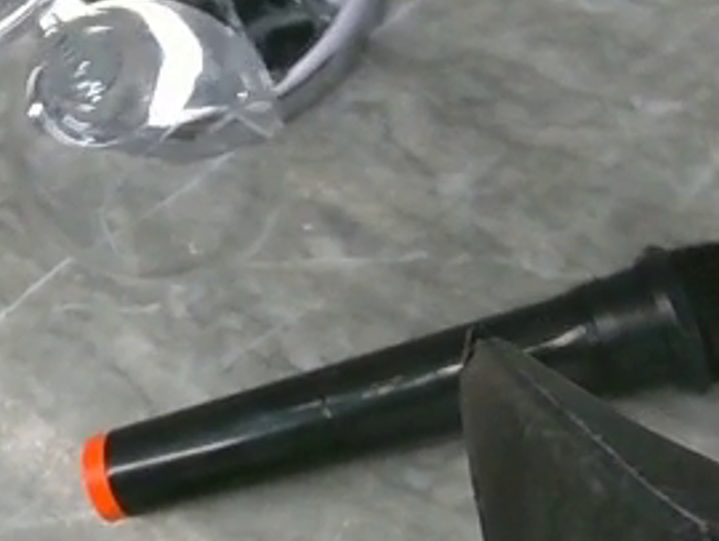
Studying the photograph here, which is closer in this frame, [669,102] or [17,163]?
[669,102]

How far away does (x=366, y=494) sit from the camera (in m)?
0.386

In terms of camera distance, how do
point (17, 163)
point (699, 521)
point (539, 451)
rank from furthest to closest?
1. point (17, 163)
2. point (539, 451)
3. point (699, 521)

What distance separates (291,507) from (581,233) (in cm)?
14.5

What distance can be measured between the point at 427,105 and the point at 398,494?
0.146 metres

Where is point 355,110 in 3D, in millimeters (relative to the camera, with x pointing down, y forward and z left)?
(-62, 411, 2)

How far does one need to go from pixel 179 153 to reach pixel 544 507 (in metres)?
0.321

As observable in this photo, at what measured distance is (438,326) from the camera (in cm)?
39.2

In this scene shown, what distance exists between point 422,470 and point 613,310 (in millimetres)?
92

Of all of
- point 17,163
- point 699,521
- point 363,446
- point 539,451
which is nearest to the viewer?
point 699,521

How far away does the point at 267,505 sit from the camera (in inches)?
15.35

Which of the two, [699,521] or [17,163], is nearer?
[699,521]

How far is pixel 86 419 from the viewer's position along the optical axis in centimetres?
40.5

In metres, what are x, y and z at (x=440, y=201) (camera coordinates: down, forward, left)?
(-0.026, 0.400, -0.029)

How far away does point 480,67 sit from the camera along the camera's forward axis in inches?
16.00

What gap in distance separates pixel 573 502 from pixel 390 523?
0.286 m

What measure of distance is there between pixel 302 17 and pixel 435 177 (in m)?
0.082

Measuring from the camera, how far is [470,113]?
15.92 inches

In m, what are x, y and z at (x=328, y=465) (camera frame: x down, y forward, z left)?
(0.071, 0.389, 0.012)

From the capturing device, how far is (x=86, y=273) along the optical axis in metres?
0.416

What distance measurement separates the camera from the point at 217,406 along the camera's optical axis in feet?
1.223

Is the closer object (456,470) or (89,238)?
(456,470)

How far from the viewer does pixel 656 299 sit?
339 millimetres
